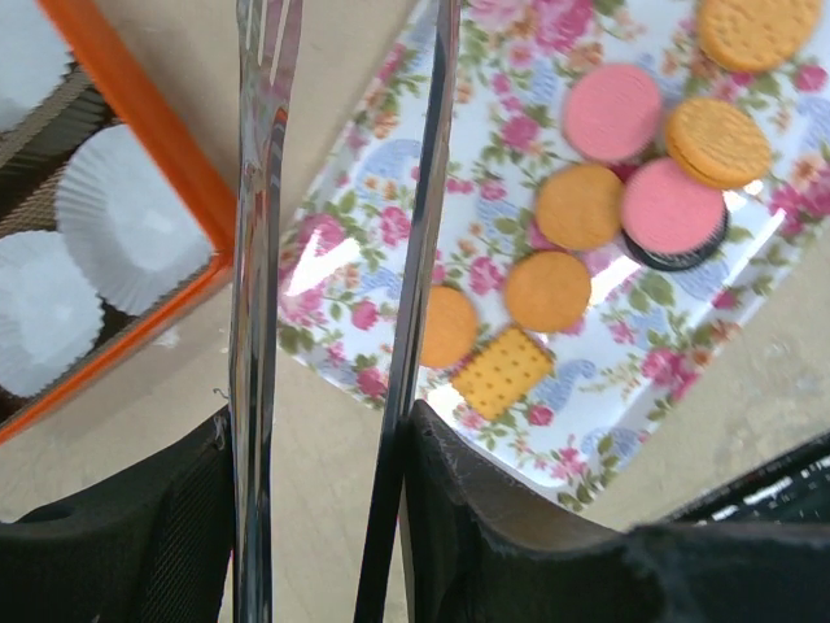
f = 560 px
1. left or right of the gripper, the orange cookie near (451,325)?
Right!
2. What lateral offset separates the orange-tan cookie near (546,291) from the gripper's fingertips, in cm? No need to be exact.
Roughly 10 cm right for the orange-tan cookie near (546,291).
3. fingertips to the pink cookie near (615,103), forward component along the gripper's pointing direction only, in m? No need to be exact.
Something like 0.17 m.
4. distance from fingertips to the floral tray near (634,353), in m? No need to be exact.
It's 0.21 m.
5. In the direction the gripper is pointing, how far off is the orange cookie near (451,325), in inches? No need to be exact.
About 4 in.
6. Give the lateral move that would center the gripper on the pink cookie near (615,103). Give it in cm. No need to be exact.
About 13 cm right, I think.
